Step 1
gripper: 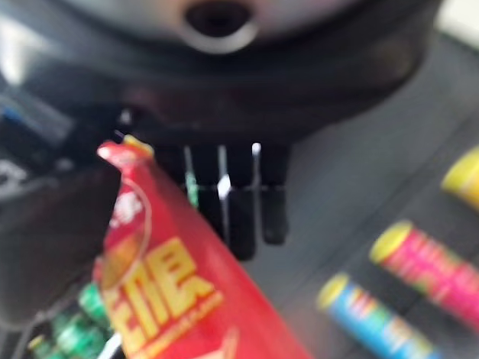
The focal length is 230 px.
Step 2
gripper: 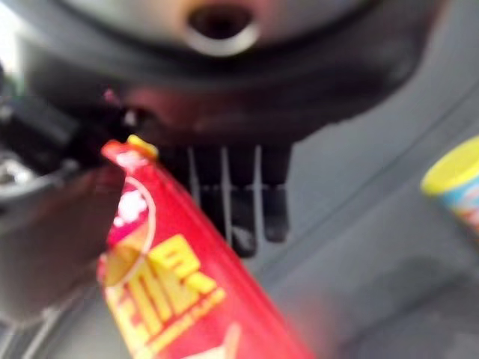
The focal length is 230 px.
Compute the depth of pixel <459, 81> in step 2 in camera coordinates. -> about 311 millimetres
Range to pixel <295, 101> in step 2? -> about 63 millimetres
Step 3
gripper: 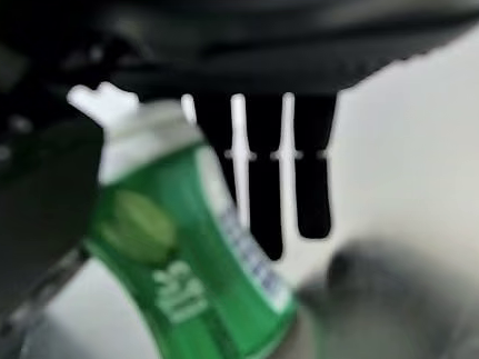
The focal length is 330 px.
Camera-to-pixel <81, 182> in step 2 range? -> about 59 millimetres
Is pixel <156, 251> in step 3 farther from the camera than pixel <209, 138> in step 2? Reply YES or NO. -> YES
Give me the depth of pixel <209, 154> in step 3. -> about 101 millimetres
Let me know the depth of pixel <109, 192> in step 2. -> about 68 millimetres
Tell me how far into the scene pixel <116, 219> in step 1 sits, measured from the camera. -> about 82 millimetres
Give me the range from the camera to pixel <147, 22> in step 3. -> about 66 millimetres
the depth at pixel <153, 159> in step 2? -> about 96 millimetres
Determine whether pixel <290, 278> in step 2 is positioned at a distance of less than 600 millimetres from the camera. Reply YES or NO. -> YES
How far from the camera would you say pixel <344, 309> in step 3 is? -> about 165 millimetres
